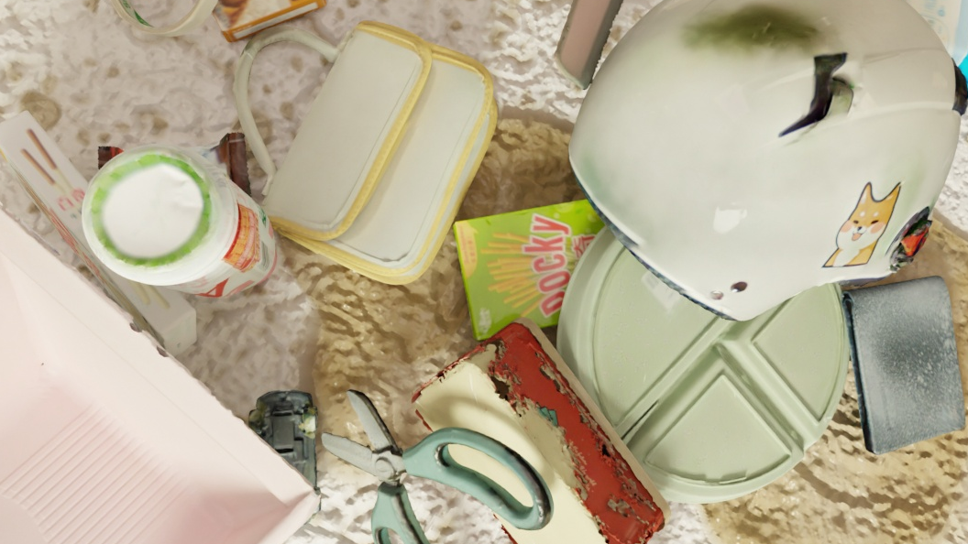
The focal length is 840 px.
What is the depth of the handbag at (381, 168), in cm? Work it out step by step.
Edges: (236, 109), (497, 109)
Physical size: about 17.8 cm
Size in the image = 497 - 236 = 261 px
Distance = focal length * physical size / size in the image = 840 * 17.8 / 261 = 57.3 cm
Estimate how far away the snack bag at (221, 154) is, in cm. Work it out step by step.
Edges: (97, 147), (249, 173)
Physical size: about 10.2 cm
Size in the image = sqrt((249 - 97)^2 + (173 - 147)^2) = 154 px
Distance = focal length * physical size / size in the image = 840 * 10.2 / 154 = 55.6 cm
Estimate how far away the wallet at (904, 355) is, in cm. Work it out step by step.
Edges: (894, 283), (917, 442)
Physical size: about 11.9 cm
Size in the image = sqrt((917 - 894)^2 + (442 - 283)^2) = 161 px
Distance = focal length * physical size / size in the image = 840 * 11.9 / 161 = 62.1 cm
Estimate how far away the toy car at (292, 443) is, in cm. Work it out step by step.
Edges: (248, 418), (319, 492)
Physical size: about 6.8 cm
Size in the image = sqrt((319 - 248)^2 + (492 - 418)^2) = 103 px
Distance = focal length * physical size / size in the image = 840 * 6.8 / 103 = 55.5 cm
